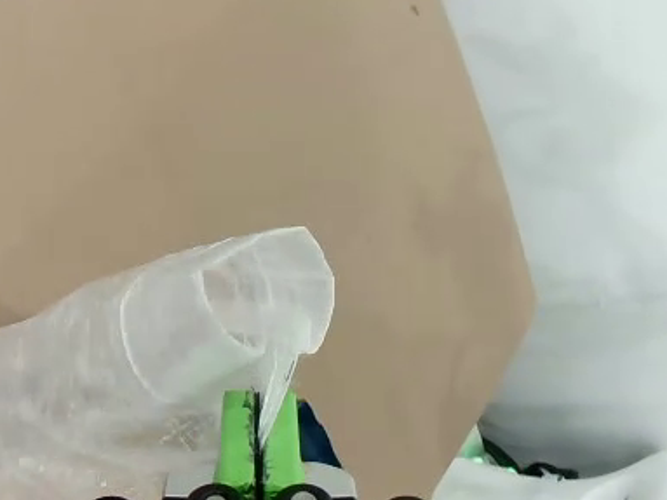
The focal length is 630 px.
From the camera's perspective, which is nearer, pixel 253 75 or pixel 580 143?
pixel 253 75

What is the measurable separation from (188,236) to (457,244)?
0.380 m

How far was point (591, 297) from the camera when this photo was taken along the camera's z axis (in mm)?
1322

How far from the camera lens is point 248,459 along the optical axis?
4.75 inches

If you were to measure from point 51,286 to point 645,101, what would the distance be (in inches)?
43.83

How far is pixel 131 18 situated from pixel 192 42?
0.052m

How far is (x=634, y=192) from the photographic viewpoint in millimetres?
1173

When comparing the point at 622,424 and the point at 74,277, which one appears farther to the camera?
the point at 622,424

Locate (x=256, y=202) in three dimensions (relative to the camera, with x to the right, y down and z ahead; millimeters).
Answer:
(-53, -33, 436)

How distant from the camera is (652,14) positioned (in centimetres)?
100.3

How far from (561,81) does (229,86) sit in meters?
0.930

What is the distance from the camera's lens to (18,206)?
301 mm

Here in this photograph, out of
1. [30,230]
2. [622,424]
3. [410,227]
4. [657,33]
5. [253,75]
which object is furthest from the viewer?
[622,424]

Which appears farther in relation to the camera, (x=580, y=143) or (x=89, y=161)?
(x=580, y=143)

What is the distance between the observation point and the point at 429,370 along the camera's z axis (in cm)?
62.8

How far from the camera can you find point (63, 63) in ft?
1.034

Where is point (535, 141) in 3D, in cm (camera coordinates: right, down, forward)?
(41.8, -21.9, 124.6)

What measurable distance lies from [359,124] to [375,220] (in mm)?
86

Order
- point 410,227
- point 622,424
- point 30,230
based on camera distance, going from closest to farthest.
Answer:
point 30,230 → point 410,227 → point 622,424

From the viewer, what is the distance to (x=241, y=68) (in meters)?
0.432

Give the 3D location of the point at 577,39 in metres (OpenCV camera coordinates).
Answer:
(0.474, -0.398, 1.108)

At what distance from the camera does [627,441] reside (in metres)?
1.416

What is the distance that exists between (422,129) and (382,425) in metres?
0.301
